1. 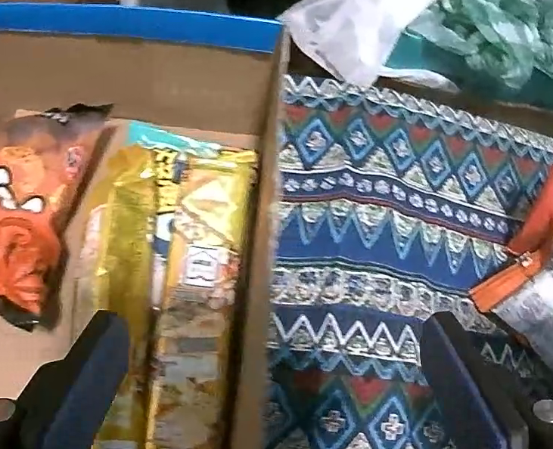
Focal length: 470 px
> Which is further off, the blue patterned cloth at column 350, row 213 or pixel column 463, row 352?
blue patterned cloth at column 350, row 213
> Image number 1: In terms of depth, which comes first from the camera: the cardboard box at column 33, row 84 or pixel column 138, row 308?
pixel column 138, row 308
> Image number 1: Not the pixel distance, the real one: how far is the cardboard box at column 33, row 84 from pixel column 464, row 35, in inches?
17
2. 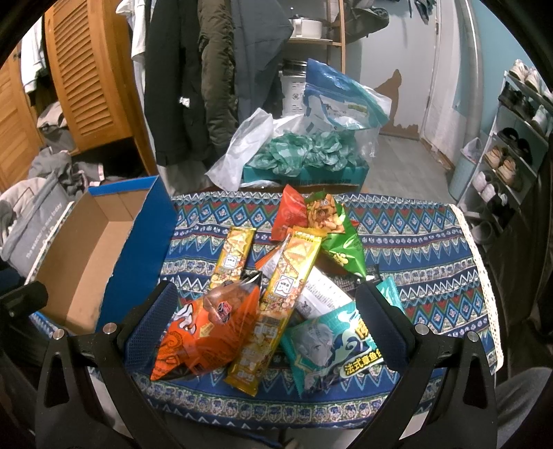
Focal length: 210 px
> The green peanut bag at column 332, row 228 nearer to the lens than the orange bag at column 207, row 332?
nope
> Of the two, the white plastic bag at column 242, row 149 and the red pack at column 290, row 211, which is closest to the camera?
red pack
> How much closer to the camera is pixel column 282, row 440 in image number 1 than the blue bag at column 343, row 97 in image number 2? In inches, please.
6
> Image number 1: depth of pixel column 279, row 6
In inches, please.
23
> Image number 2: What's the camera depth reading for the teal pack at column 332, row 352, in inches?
8
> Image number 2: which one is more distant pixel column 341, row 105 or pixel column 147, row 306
pixel column 341, row 105
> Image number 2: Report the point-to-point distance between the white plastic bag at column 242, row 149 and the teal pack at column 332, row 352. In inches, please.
20
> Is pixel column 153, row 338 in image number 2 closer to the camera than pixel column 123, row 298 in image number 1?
yep
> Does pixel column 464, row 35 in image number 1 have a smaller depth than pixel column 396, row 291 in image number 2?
nope
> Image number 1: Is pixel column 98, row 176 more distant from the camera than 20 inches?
nope
